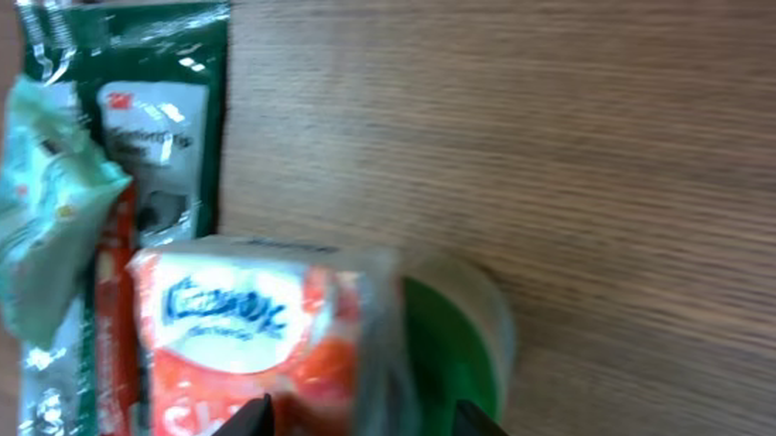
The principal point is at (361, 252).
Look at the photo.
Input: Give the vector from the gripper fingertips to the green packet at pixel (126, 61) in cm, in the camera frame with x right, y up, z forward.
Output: (-11.9, 13.2, 13.5)
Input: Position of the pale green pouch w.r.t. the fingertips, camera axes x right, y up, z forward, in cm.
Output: (-14.6, 4.0, 10.7)
